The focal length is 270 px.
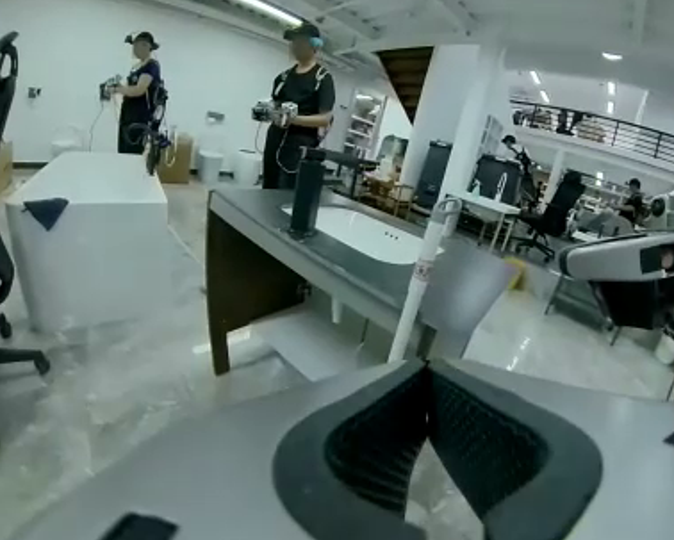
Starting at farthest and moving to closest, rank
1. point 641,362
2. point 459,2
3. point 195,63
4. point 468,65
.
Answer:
point 195,63
point 468,65
point 459,2
point 641,362

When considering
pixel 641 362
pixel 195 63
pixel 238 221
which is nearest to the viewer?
pixel 238 221

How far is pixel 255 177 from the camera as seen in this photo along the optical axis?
14.507 ft

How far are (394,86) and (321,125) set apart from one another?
3.523 m

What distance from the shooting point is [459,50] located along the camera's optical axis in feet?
8.441

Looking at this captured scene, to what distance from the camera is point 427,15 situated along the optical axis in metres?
2.253

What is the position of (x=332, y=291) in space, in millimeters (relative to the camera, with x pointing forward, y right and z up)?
(511, -9, -40)

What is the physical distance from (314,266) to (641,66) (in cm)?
382.8

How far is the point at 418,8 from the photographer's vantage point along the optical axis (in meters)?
2.183

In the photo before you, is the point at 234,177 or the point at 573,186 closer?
the point at 573,186

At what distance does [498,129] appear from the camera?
11.985 feet

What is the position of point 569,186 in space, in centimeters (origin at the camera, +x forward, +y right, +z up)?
(219.2, 259.2, 91.5)

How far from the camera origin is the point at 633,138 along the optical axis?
314.1 cm

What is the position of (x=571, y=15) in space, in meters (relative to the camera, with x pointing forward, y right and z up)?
(1.159, 1.973, 2.363)

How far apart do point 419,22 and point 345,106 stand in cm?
260.2

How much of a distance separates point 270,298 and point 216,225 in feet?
1.323

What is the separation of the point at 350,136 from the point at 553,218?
4265 mm

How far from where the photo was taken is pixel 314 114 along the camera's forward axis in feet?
5.390

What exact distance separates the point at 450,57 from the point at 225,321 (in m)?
3.802

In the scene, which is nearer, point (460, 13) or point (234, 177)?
point (460, 13)

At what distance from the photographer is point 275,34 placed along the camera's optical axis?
3.435 m

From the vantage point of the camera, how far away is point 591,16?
1.022 metres
